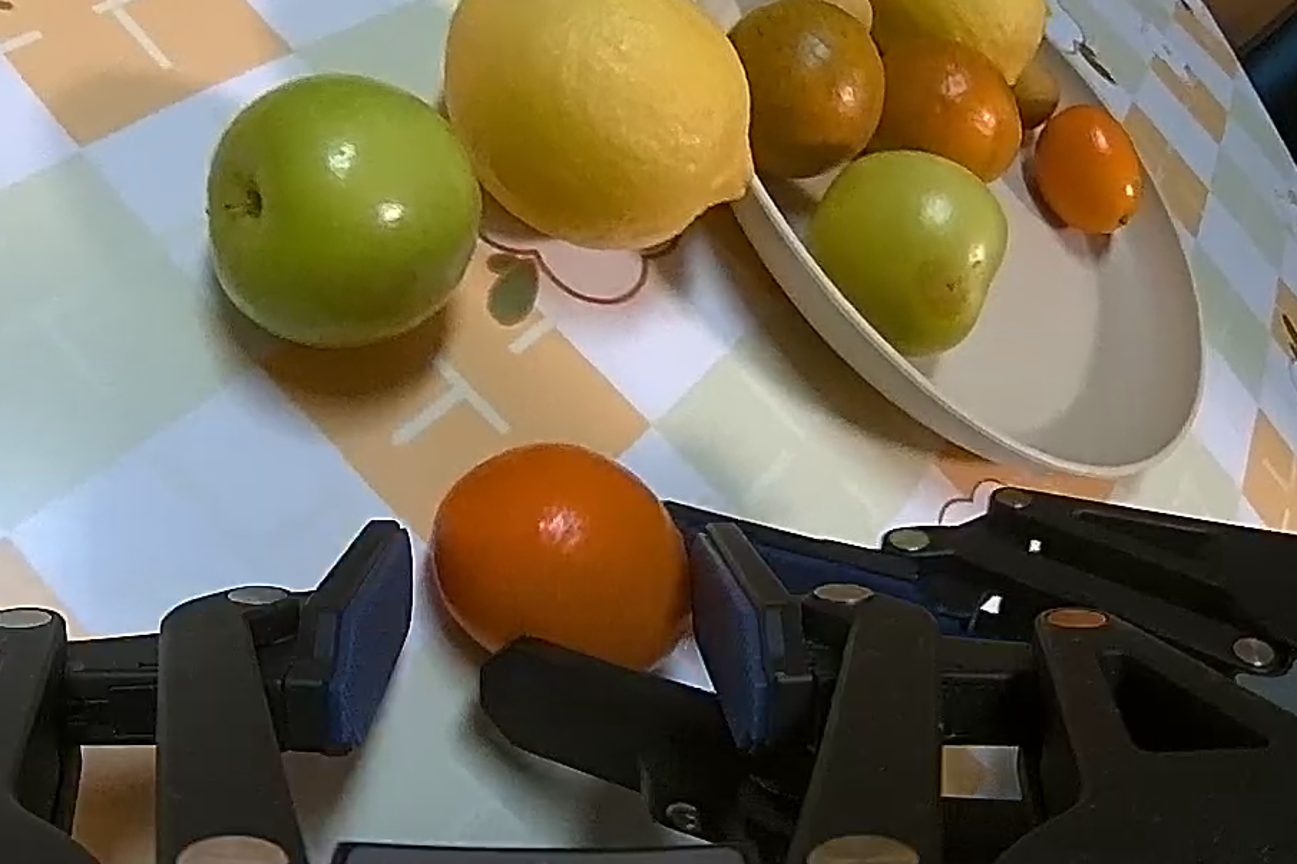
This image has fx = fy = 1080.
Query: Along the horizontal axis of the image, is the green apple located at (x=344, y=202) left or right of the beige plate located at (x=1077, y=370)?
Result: left
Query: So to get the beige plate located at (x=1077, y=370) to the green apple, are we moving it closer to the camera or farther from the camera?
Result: closer
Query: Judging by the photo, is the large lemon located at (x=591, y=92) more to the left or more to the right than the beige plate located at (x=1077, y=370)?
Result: left
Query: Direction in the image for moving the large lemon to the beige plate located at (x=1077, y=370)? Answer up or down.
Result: down
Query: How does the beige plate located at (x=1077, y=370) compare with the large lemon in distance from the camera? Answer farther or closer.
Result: farther
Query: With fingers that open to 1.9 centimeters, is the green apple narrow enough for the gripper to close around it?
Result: no
